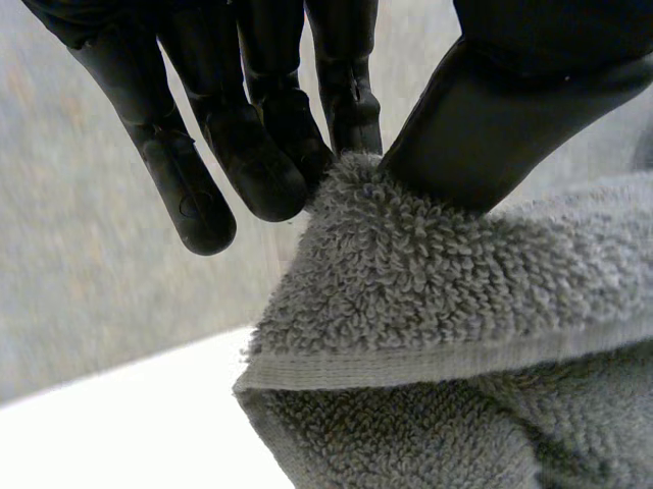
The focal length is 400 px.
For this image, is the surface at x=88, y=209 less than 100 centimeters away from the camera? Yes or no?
Yes.
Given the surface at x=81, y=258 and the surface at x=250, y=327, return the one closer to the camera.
The surface at x=81, y=258.
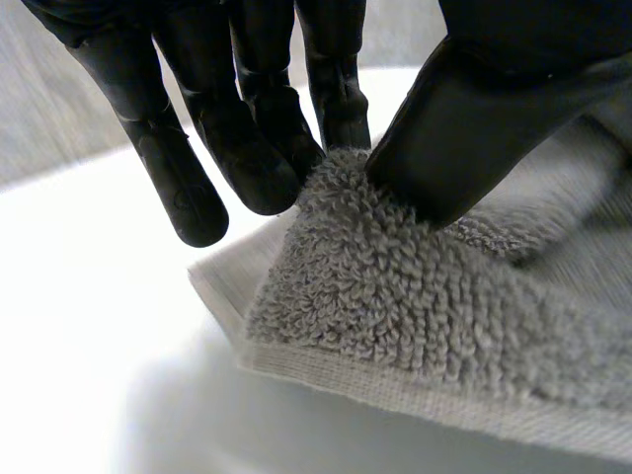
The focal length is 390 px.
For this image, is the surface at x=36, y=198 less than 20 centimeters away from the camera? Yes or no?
No.
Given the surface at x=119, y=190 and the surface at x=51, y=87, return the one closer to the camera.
The surface at x=119, y=190.
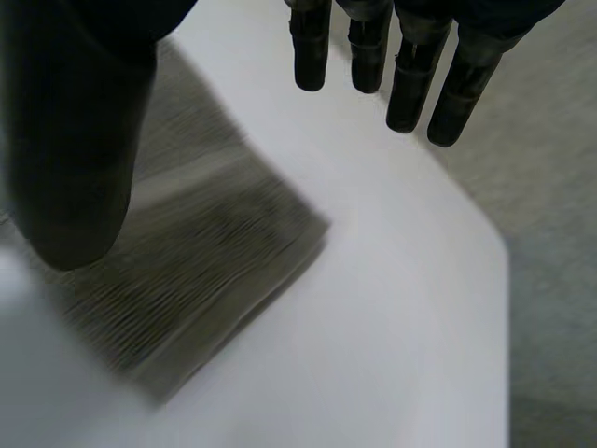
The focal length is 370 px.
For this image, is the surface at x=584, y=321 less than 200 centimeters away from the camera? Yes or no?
Yes.
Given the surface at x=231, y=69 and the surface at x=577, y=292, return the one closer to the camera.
The surface at x=231, y=69.
